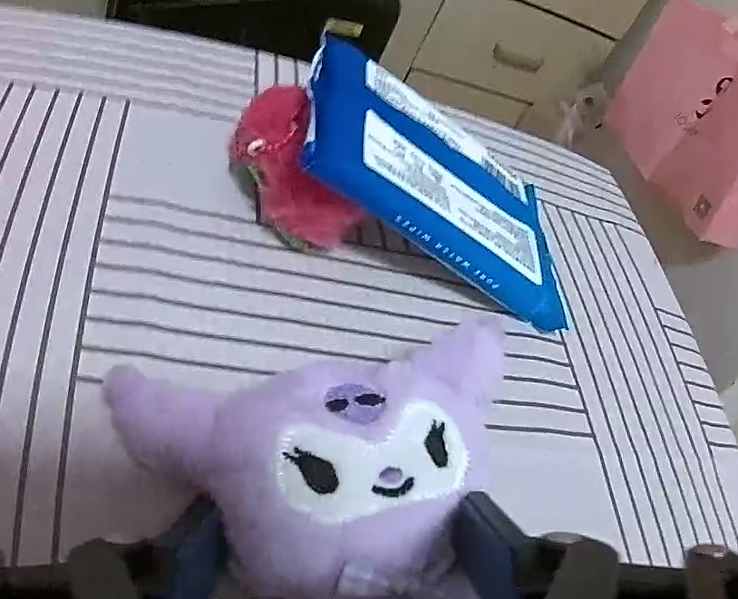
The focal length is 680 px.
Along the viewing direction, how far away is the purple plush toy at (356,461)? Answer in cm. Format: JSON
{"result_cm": 15.1}
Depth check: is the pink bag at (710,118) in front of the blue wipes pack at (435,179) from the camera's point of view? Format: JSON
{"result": false}
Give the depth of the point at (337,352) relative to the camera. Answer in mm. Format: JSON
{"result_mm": 217}
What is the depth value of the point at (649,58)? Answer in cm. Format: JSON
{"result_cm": 92.1}
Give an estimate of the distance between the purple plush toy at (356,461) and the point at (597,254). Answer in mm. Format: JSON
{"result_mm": 219}
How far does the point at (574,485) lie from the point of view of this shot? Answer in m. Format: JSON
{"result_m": 0.221}
